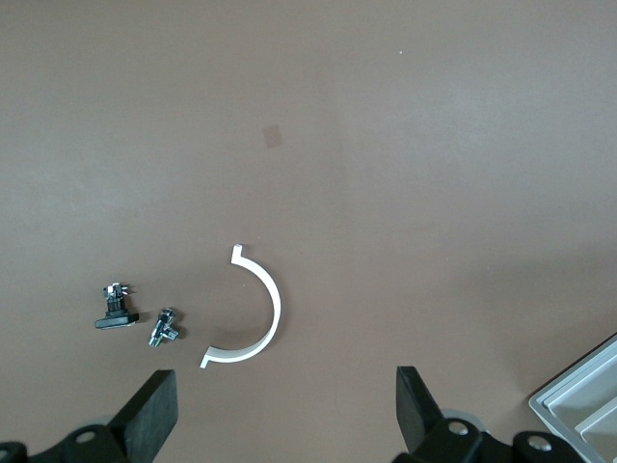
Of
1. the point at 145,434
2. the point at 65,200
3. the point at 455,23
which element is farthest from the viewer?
the point at 65,200

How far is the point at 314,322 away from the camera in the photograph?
0.570m

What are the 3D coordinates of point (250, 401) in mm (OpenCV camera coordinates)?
(-97, 261, 586)

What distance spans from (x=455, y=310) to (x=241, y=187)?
370mm

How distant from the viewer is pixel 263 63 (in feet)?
1.728

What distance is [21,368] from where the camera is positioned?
0.584 metres

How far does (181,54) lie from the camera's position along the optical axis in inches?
20.74

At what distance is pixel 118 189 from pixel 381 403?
1.699 feet

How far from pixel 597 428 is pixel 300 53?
0.639m

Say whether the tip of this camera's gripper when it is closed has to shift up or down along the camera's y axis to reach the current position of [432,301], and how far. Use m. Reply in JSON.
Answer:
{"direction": "down", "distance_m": 0.037}

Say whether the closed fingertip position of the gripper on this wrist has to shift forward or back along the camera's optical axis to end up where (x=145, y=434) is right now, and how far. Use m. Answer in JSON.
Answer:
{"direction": "back", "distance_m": 0.041}

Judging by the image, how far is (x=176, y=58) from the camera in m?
0.527

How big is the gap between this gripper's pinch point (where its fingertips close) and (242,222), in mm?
408

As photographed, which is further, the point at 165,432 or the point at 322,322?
the point at 322,322

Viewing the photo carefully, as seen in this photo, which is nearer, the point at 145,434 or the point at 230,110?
the point at 145,434

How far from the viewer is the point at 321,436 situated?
0.591 m

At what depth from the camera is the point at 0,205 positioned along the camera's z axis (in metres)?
0.555

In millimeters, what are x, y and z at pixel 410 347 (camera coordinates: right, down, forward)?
(152, 172, 572)

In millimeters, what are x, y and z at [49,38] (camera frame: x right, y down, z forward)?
(-372, -281, 527)

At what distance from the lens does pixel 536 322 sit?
0.564 meters

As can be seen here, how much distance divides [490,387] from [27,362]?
0.726 metres

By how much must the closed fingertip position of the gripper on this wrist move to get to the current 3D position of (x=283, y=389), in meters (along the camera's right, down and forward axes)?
(-0.033, 0.178, 0.419)

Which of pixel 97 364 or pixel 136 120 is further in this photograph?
pixel 97 364

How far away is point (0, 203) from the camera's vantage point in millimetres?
554

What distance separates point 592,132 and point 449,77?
0.724 feet

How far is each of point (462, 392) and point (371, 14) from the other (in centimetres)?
57.6

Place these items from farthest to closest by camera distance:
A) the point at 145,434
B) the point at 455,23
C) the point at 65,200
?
the point at 65,200, the point at 455,23, the point at 145,434
